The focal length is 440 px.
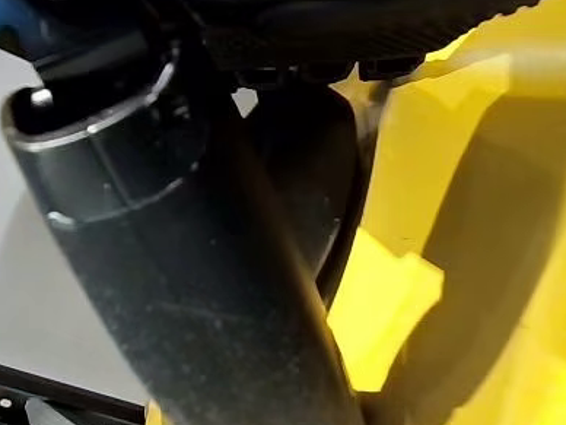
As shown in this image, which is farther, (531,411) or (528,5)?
(531,411)

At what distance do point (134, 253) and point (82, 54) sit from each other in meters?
0.028

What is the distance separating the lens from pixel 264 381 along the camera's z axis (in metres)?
0.077

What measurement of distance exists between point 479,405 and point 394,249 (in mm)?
48

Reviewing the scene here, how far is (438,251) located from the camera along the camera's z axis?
0.128 metres

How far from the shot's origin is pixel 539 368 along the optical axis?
0.096m

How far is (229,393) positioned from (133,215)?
0.037 meters

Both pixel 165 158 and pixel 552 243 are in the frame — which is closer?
pixel 165 158

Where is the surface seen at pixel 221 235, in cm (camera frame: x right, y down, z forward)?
(-0.9, 0.3, 6.4)

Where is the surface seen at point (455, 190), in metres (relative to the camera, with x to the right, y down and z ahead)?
(0.050, -0.007, 0.128)

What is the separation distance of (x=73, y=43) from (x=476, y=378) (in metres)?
0.111

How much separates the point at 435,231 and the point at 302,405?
0.069m

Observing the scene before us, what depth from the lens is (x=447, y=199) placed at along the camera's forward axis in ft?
0.426

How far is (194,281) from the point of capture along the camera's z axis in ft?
0.216

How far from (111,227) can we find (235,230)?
1.7 centimetres

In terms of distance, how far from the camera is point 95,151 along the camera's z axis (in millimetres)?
56

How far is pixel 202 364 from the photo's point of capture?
0.074 meters

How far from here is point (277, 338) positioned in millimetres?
73

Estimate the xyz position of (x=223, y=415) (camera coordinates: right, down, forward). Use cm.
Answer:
(-1.1, 3.6, 8.1)

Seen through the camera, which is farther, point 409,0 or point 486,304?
point 486,304

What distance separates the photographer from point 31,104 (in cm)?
5.9
